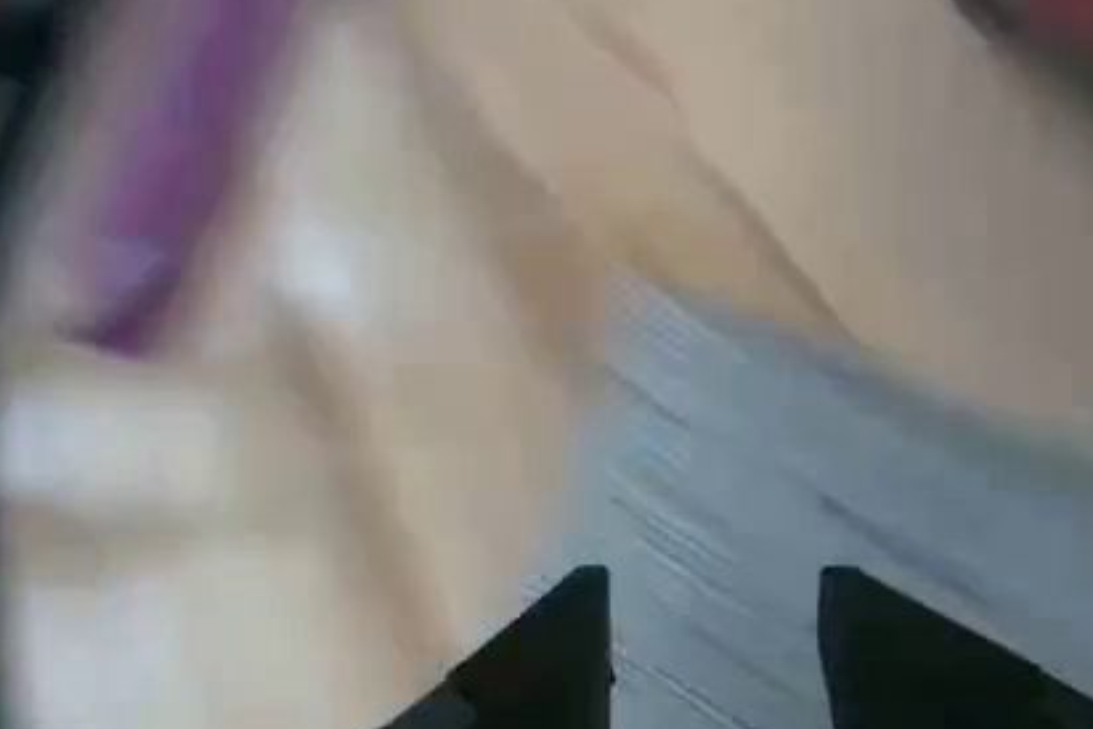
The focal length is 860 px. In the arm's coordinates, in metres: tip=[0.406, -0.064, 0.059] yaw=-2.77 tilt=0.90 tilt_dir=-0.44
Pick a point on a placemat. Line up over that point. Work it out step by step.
Placemat: pixel (1073, 642)
Where the gripper would land: (924, 627)
Error right in the image: about 0.024 m
Error up in the image: about -0.004 m
Image right, in the arm's axes = (cos(yaw), sin(yaw)) = (cos(-2.77), sin(-2.77)) = (-0.932, -0.363)
Image up, in the arm's axes = (-sin(yaw), cos(yaw)) = (0.363, -0.932)
Move = error right * image right + error up * image up = 0.024 * (-0.932, -0.363) + (-0.004) * (0.363, -0.932) = (-0.024, -0.005) m
Target = tip + move = (0.406, -0.064) + (-0.024, -0.005) = (0.382, -0.069) m
Distance to move = sqrt((-0.024)^2 + (-0.005)^2) = 0.025 m
Lined up to begin with (within 0.02 m)? 0.025 >= 0.02, so no
